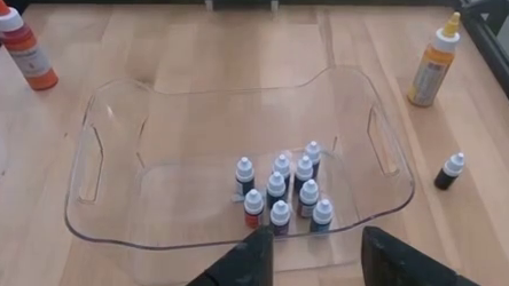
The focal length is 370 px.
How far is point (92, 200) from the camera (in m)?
0.312
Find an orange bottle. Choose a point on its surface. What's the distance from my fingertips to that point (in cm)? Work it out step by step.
Where the fingertips would meet: at (316, 255), depth ≈ 10.9 cm
Orange bottle: at (18, 40), depth ≈ 43.1 cm
Ahead = object depth - fingertip depth = 43.1 - 10.9 = 32.2 cm
Right of the fingertips ≈ -31.6 cm
Down from the fingertips ≈ -19.6 cm
Distance = sqrt(ahead^2 + right^2 + down^2) = sqrt(32.2^2 + (-31.6)^2 + (-19.6)^2) = 49.2 cm
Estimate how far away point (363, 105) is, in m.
0.495
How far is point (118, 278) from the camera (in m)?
0.338
